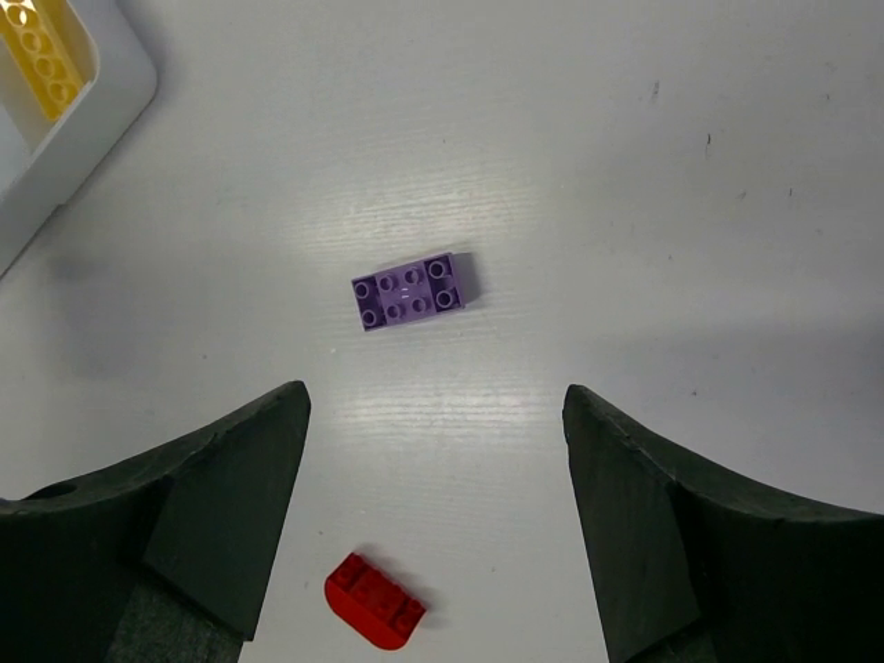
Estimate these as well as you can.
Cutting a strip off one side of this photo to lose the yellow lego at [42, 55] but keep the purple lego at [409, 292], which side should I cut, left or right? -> Left
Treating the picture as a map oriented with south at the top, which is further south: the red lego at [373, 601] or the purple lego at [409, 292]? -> The purple lego
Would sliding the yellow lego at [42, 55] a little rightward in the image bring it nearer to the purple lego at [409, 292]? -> Yes
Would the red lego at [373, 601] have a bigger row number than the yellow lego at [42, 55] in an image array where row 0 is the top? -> Yes
